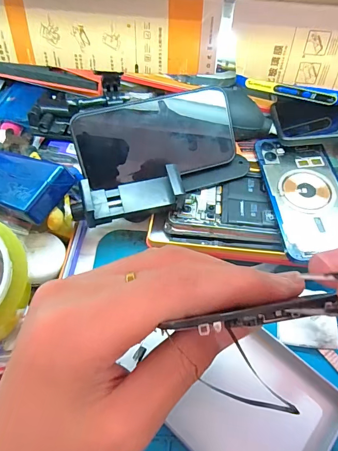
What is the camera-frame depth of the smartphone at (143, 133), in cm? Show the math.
Opposite edges: (76, 153), (231, 122)
True size across the line of sight ≈ 14.5 cm
Size in pixels = sqrt((231 - 76)^2 + (153 - 122)^2) = 158 px
Focal length ≈ 340 px
Depth = focal length * true size / size in pixels = 340 * 14.5 / 158 = 31.2 cm
